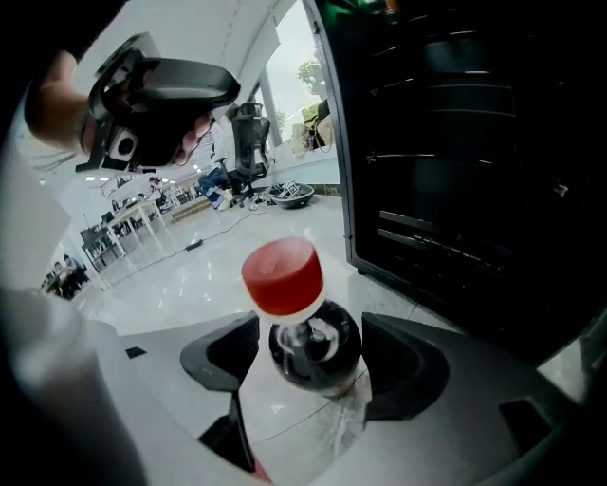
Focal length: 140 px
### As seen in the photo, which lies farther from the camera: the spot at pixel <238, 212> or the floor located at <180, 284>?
The spot at pixel <238, 212>

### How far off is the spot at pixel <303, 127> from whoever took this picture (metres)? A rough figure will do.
1.00 m

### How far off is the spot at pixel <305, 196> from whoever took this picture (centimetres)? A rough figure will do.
100 cm

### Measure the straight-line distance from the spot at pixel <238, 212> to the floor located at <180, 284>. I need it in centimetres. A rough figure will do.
107 cm

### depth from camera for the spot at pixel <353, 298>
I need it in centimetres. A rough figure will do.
31 cm

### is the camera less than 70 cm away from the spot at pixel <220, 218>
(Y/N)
N

